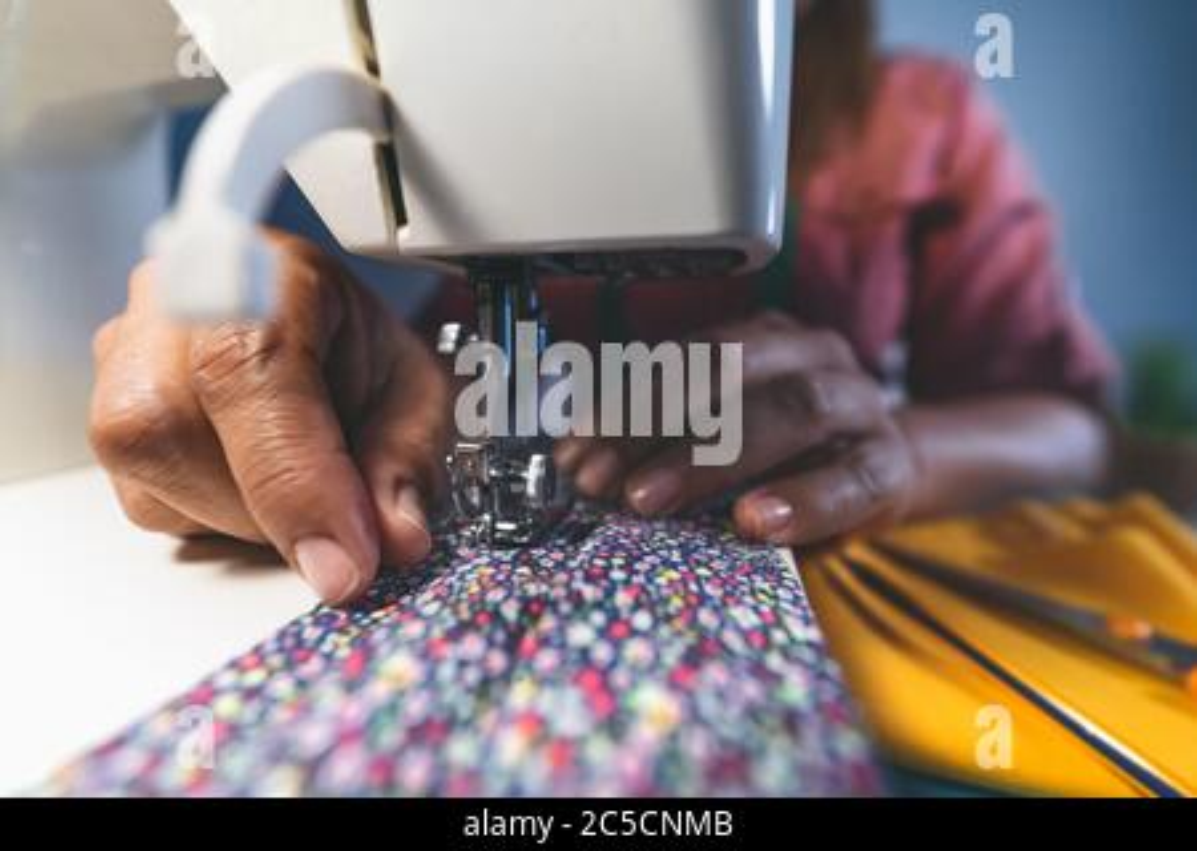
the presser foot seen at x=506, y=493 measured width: 2.4 cm
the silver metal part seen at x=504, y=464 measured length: 6.1 cm
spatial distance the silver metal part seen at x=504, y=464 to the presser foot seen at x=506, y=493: 0.7 cm
